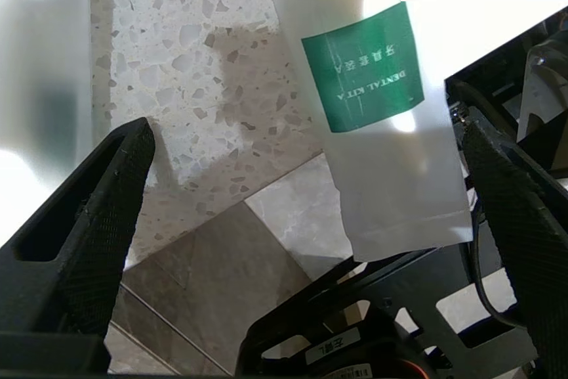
| the green label at (361, 56) est. width | 1 inch |
| the green label at (361, 56) camera range | 4 inches |
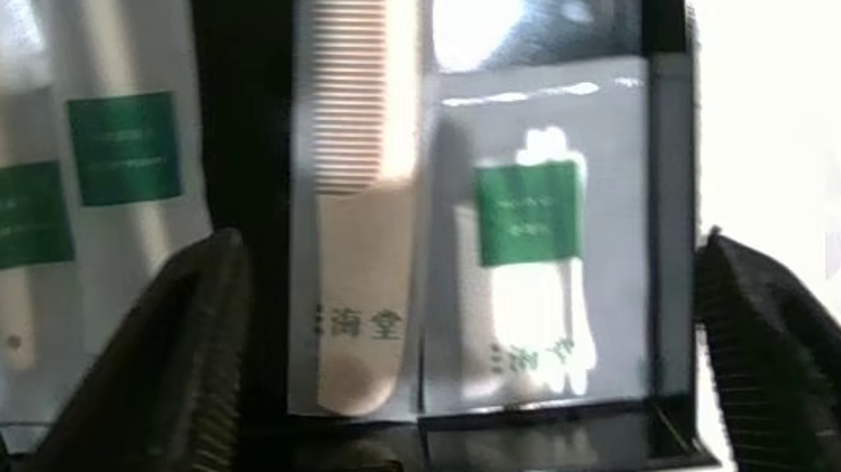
| the green label at (123, 125) camera range | 11 inches |
